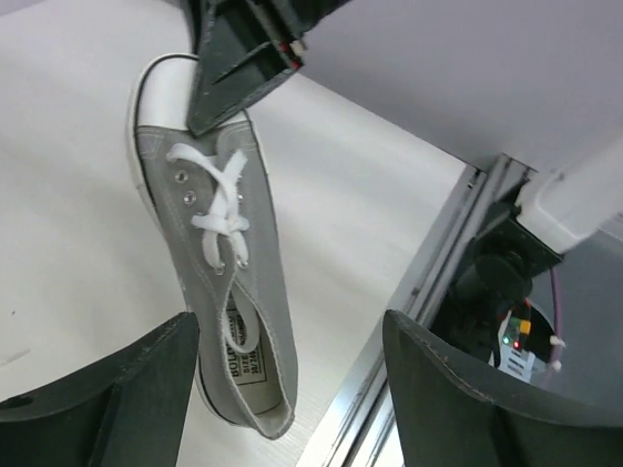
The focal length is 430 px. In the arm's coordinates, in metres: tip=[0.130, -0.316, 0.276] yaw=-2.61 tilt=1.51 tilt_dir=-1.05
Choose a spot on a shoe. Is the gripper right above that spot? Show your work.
Shoe: pixel (203, 188)
Where the gripper would land: (252, 425)
Error right in the image ≈ -0.042 m
Error up in the image ≈ 0.110 m
Image right, in the arm's axes = (cos(yaw), sin(yaw)) = (cos(-2.61), sin(-2.61)) = (-0.862, -0.507)
Image up, in the arm's axes = (-sin(yaw), cos(yaw)) = (0.507, -0.862)
Move = error right × image right + error up × image up = -0.042 × (-0.862, -0.507) + 0.110 × (0.507, -0.862) = (0.092, -0.074) m
Target = tip + move = (0.130, -0.316) + (0.092, -0.074) = (0.222, -0.390) m
Distance to move = √(0.092² + (-0.074)²) = 0.118 m
Lined up (within 0.02 m)? 0.118 ≥ 0.02, so no
